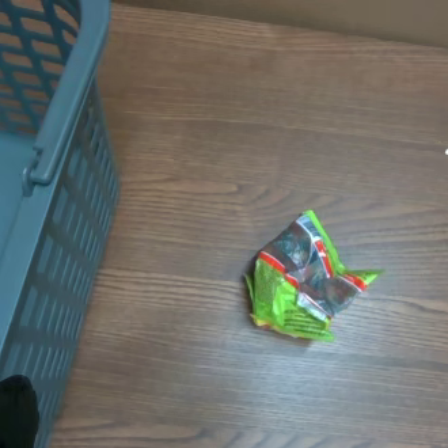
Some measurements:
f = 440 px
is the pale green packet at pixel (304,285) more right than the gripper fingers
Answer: Yes
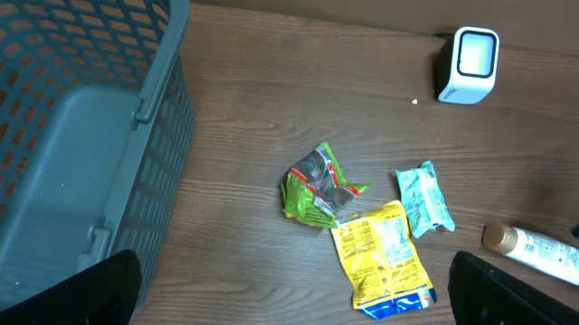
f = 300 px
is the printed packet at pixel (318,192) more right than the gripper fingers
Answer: Yes
